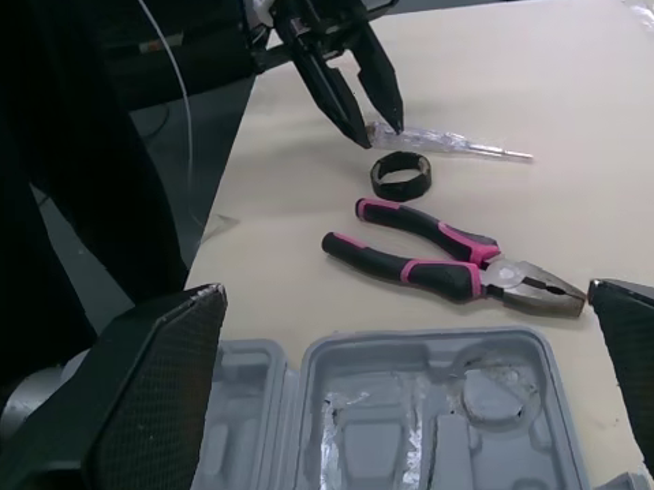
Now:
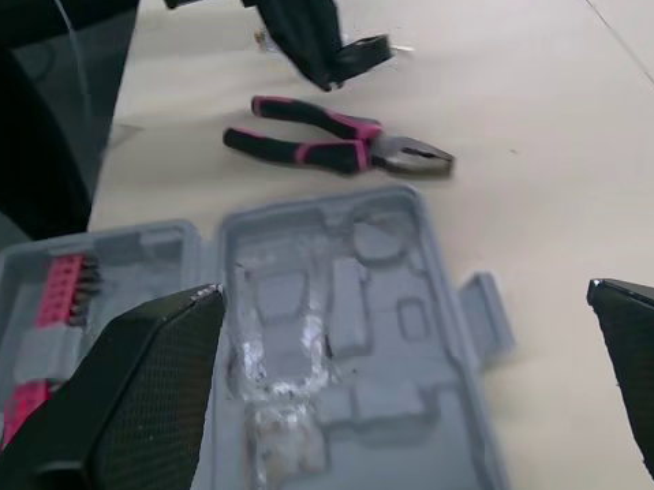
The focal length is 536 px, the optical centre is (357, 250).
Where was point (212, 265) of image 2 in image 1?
[297, 399]
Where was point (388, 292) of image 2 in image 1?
[503, 467]
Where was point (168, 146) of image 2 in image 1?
[264, 245]
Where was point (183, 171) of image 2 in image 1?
[277, 275]
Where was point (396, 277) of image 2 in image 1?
[514, 448]
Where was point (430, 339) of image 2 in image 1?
out of view
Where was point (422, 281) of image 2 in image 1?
[547, 459]
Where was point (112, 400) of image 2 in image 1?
on the gripper
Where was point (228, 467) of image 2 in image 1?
out of view
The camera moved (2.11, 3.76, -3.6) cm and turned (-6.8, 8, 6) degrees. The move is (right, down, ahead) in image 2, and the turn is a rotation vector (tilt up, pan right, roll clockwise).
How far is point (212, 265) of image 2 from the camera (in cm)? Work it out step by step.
In image 1: (297, 399)
Lens distortion: small
With the camera's turn undone = (297, 399) rotated by (6.8, -8, -6) degrees = (235, 344)
Disparity in y = 344 - 265 = 79 px
Pixels from centre = 344 - 250 = 94 px
Depth = (focal length × move down - pixels from centre × move ahead) / disparity = (536 × 3.76 - 94 × (-3.6)) / 79 = (2015.36 - (-338.4)) / 79 = 2353.76 / 79 = 29.8 cm
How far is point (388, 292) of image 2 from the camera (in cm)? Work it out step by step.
In image 1: (503, 467)
Lens distortion: small
With the camera's turn undone = (503, 467) rotated by (6.8, -8, -6) degrees = (438, 380)
Disparity in y = 380 - 292 = 88 px
Pixels from centre = 380 - 250 = 130 px
Depth = (focal length × move down - pixels from centre × move ahead) / disparity = (536 × 3.76 - 130 × (-3.6)) / 88 = (2015.36 - (-468)) / 88 = 2483.36 / 88 = 28.2 cm
